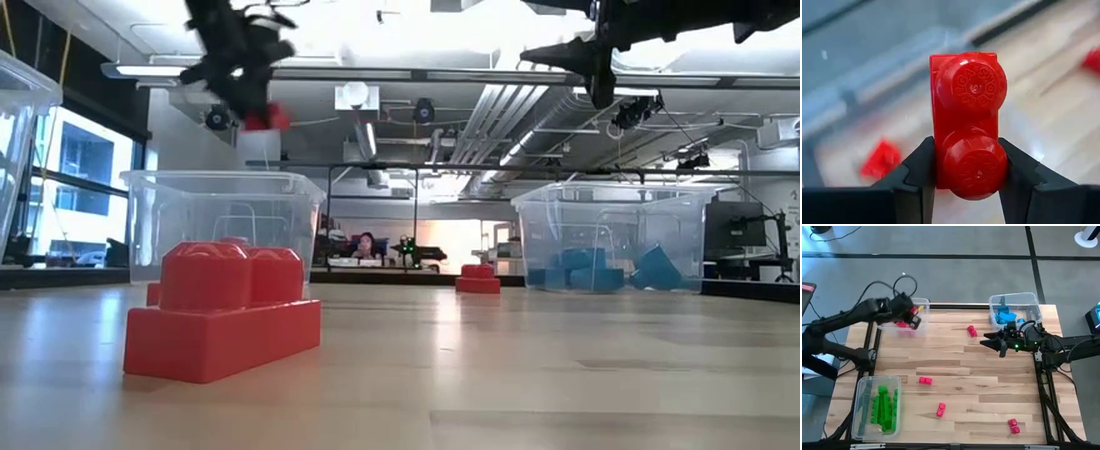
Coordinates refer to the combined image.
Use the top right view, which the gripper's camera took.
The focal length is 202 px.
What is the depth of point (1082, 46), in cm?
38.5
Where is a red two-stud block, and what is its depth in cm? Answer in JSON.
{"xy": [966, 118], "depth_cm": 9.0}
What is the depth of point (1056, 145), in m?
0.332
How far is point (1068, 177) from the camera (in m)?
0.316
